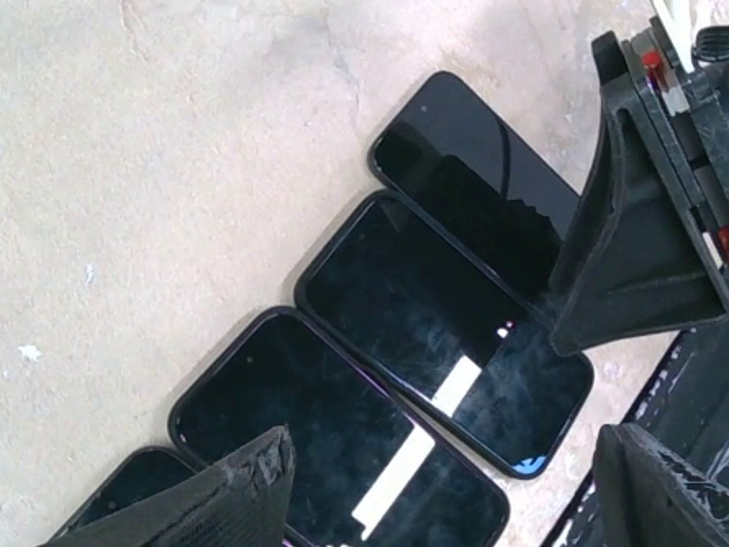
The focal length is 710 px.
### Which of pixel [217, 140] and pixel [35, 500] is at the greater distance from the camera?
pixel [217, 140]

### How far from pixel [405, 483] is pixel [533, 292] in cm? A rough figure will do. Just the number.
12

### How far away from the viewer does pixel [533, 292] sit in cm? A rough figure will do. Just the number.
35

